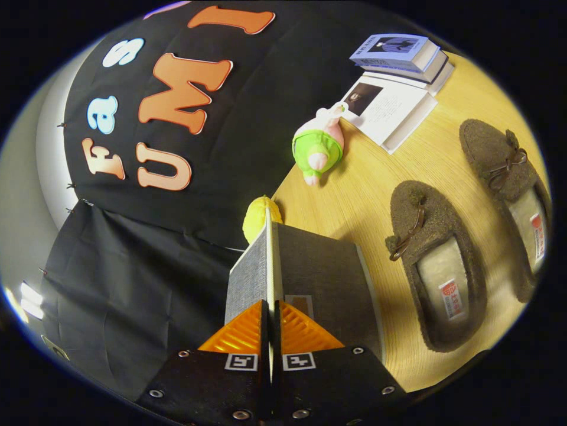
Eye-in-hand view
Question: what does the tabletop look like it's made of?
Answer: it looks like light-coloured wood.

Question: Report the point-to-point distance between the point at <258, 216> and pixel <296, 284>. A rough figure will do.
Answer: Approx. 409 mm.

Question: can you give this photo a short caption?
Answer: a gripper working at a table with footwear, books and a pink and green toy.

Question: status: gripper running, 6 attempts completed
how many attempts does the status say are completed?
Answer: 6 attempts

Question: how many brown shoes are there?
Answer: two

